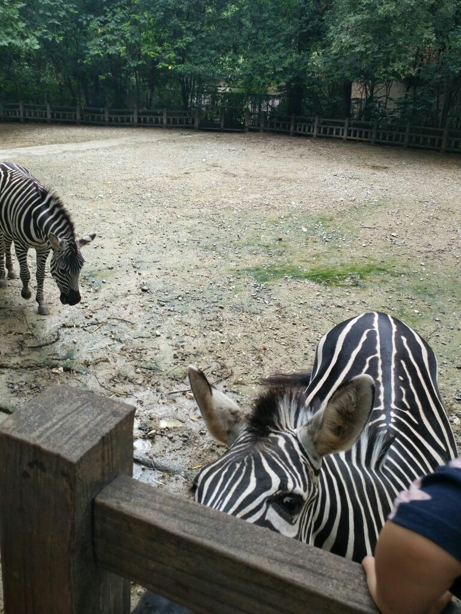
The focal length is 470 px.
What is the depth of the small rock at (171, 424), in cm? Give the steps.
Edge pixels: (158, 423), (183, 423)
Actual span ≈ 18.5 cm
Span in the image = 183 − 158 = 25 px
Depth = focal length × actual span / span in the image = 470 × 18.5 / 25 = 347.8 cm
